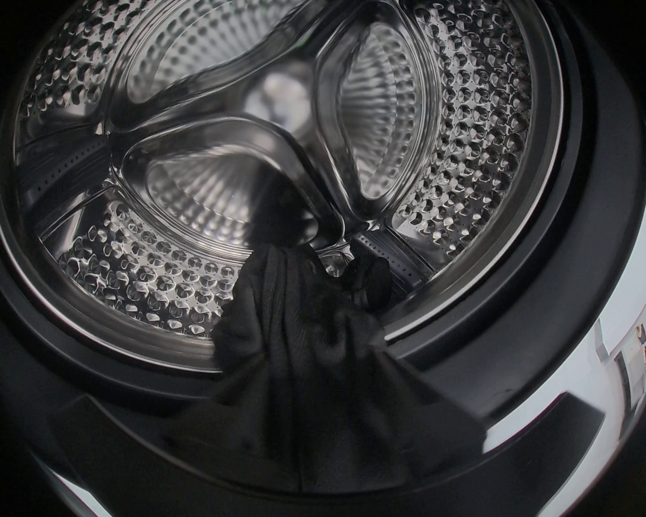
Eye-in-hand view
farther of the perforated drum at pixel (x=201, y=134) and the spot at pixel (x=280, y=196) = spot at pixel (x=280, y=196)
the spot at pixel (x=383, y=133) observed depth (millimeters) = 238
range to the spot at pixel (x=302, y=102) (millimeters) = 171
